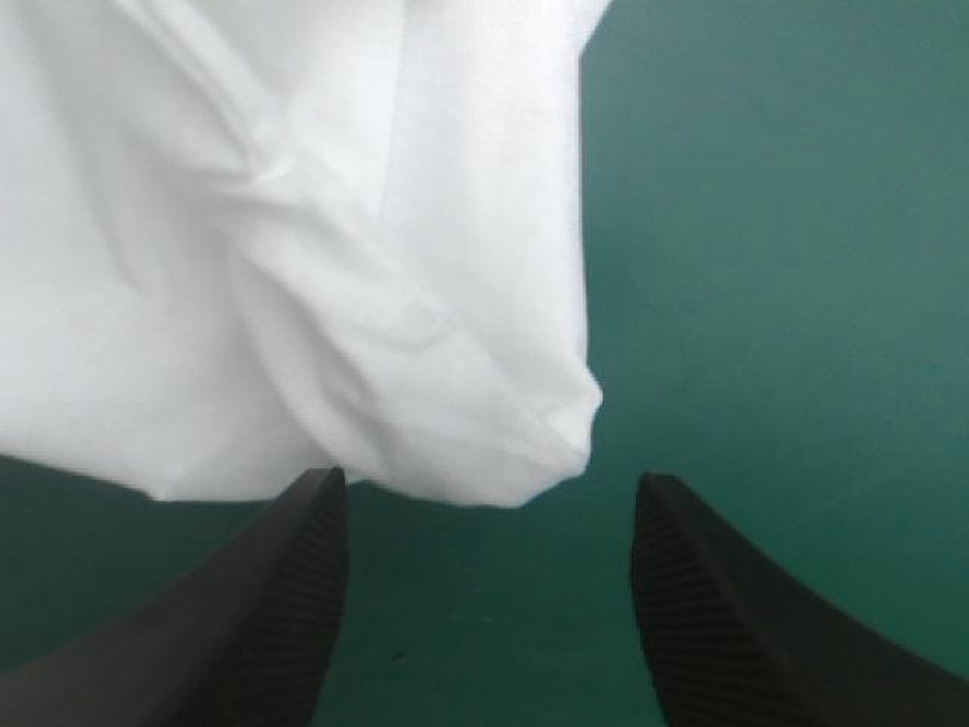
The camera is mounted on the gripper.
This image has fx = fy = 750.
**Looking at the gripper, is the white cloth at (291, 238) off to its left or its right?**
Left, that's it.

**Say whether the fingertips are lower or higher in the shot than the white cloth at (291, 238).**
The fingertips are lower in the shot.

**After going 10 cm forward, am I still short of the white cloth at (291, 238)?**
No

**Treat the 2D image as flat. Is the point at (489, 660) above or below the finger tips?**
In the 2D image, the point at (489, 660) is below the finger tips.

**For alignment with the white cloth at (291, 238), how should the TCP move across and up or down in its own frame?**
Shift 4.3 cm left and 3.4 cm up.

